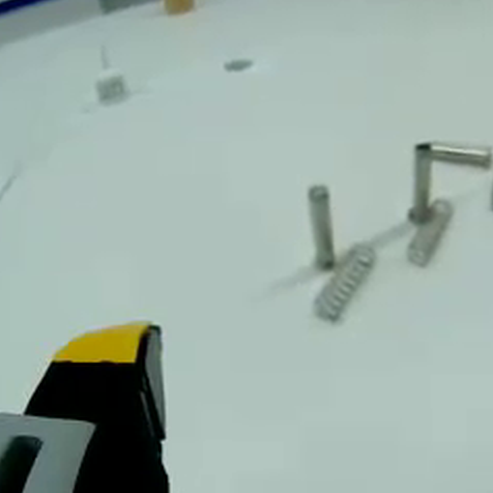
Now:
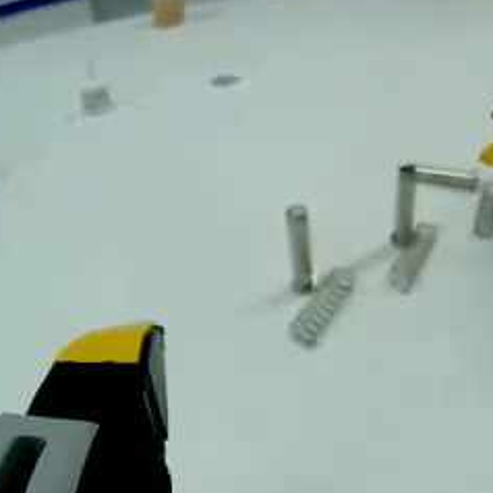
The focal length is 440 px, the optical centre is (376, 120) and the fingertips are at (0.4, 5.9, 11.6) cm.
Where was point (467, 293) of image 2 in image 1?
[482, 268]
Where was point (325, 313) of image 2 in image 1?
[346, 289]
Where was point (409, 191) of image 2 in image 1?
[425, 169]
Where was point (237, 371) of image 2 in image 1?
[260, 350]
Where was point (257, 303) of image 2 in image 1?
[279, 282]
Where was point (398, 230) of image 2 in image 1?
[415, 207]
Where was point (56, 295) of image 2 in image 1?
[75, 285]
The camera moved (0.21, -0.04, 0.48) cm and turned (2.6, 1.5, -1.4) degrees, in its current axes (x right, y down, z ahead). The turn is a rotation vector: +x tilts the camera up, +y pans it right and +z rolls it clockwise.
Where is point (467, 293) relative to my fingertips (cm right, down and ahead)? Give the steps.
In image 1: (482, 268)
Lens distortion: too large to triangulate
Depth by eye ≈ 24.9 cm
Right of the camera ≈ 5.5 cm
Down from the camera ≈ 10.5 cm
From the fingertips = (right, down, depth) − fingertips = (5.5, 10.5, 24.9) − (0.4, 5.9, 11.6) = (5.1, 4.6, 13.3) cm
Between the fingers? no
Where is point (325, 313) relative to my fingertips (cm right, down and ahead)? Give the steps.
In image 1: (346, 289)
Lens distortion: too large to triangulate
Depth by eye ≈ 23.3 cm
Right of the camera ≈ -2.9 cm
Down from the camera ≈ 11.1 cm
From the fingertips = (right, down, depth) − fingertips = (-2.9, 11.1, 23.3) − (0.4, 5.9, 11.6) = (-3.3, 5.2, 11.7) cm
Between the fingers? no
